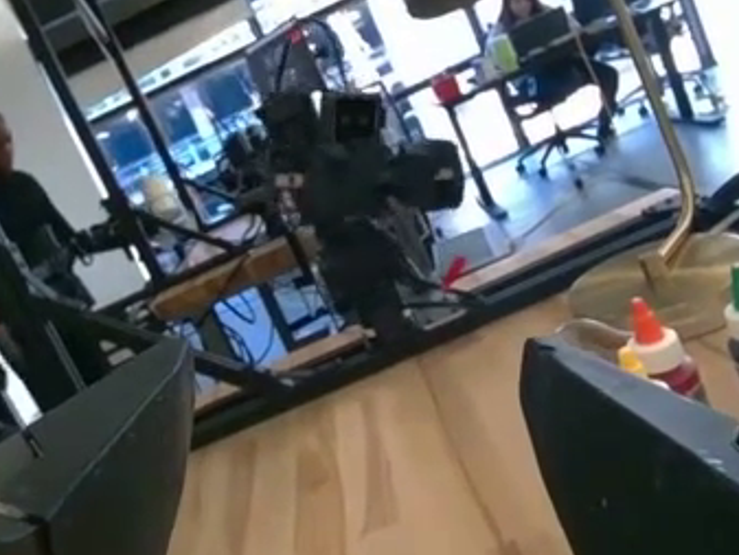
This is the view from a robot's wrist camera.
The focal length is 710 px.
> need distance the surface at [393, 395] to the surface at [722, 400]
No need to be exact.
300 mm
> Please report the distance between the lens and the surface at [402, 334]. No need to be exact.
793 mm
> Roughly how far is the surface at [402, 334] from the surface at [584, 18] in the actual scene? No need to be exact.
4045 mm
> Looking at this photo, what's the depth of the surface at [310, 12]? No need to be exact.
4149 mm
> How far do you reckon the surface at [371, 292] is from the surface at [310, 12]? No need to be exact.
3736 mm
> Quick sanity check: the surface at [544, 349] more than 230 mm out from the camera? Write 1 for yes and 0 for no.
0
> Looking from the camera, how much further away is the surface at [584, 18] than the surface at [393, 395]? No need to be exact.
3591 mm
> What depth would a depth sensor at the camera report for the surface at [371, 292]? No need to be exact.
782 mm
